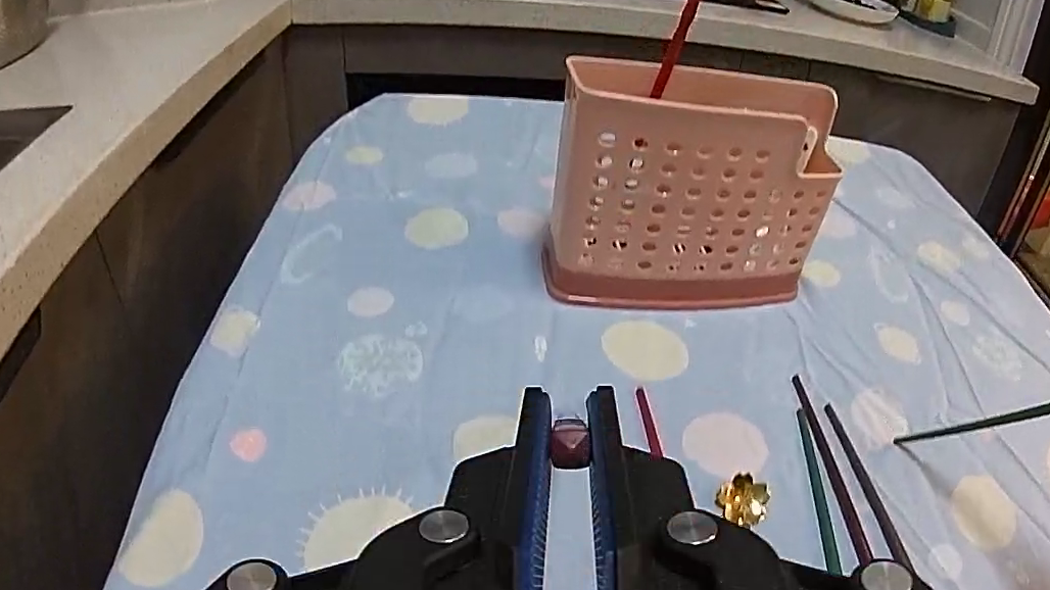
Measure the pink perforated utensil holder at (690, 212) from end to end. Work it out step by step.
Physical size ≈ 16.1 cm
Opposite edges: (679, 308), (710, 70)
Size in the image = √((710 − 679)² + (308 − 70)²) = 240 px
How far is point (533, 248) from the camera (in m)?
0.455
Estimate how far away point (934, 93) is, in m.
0.962
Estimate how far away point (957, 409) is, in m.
0.359
